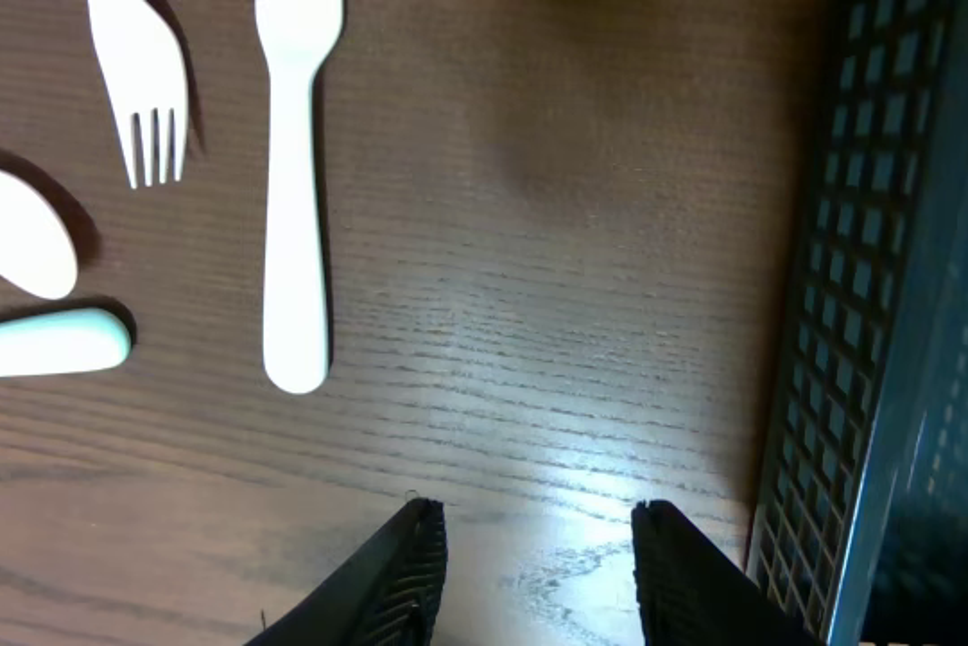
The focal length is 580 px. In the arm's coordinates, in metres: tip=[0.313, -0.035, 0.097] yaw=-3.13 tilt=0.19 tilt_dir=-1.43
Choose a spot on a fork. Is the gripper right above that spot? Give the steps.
Fork: at (135, 38)
Spot straight below the gripper: (536, 339)
Gap right in the image ≈ -0.122 m
Gap up in the image ≈ 0.093 m
Image right, in the arm's axes = (cos(yaw), sin(yaw)) = (cos(-3.13), sin(-3.13)) = (-1.000, -0.012)
Image up, in the arm's axes = (-sin(yaw), cos(yaw)) = (0.012, -1.000)
Move = gap right × image right + gap up × image up = -0.122 × (-1.000, -0.012) + 0.093 × (0.012, -1.000) = (0.123, -0.092) m
Goal = tip + move = (0.313, -0.035) + (0.123, -0.092) = (0.436, -0.127) m
Distance to move = √(0.123² + (-0.092)²) = 0.154 m
Lined up (within 0.02 m)? 0.154 ≥ 0.02, so no
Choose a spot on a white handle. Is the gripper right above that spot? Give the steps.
White handle: at (67, 341)
Spot straight below the gripper: (536, 339)
Gap right in the image ≈ -0.163 m
Gap up in the image ≈ -0.003 m
Image right, in the arm's axes = (cos(yaw), sin(yaw)) = (cos(-3.13), sin(-3.13)) = (-1.000, -0.012)
Image up, in the arm's axes = (-sin(yaw), cos(yaw)) = (0.012, -1.000)
Move = gap right × image right + gap up × image up = -0.163 × (-1.000, -0.012) + (-0.003) × (0.012, -1.000) = (0.163, 0.005) m
Goal = tip + move = (0.313, -0.035) + (0.163, 0.005) = (0.476, -0.030) m
Distance to move = √(0.163² + 0.005²) = 0.163 m
Lined up (within 0.02 m)? 0.163 ≥ 0.02, so no
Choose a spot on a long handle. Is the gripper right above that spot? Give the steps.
Long handle: at (294, 293)
Spot straight below the gripper: (536, 339)
Gap right in the image ≈ -0.081 m
Gap up in the image ≈ 0.016 m
Image right, in the arm's axes = (cos(yaw), sin(yaw)) = (cos(-3.13), sin(-3.13)) = (-1.000, -0.012)
Image up, in the arm's axes = (-sin(yaw), cos(yaw)) = (0.012, -1.000)
Move = gap right × image right + gap up × image up = -0.081 × (-1.000, -0.012) + 0.016 × (0.012, -1.000) = (0.081, -0.015) m
Goal = tip + move = (0.313, -0.035) + (0.081, -0.015) = (0.394, -0.050) m
Distance to move = √(0.081² + (-0.015)²) = 0.082 m
Lined up (within 0.02 m)? 0.082 ≥ 0.02, so no
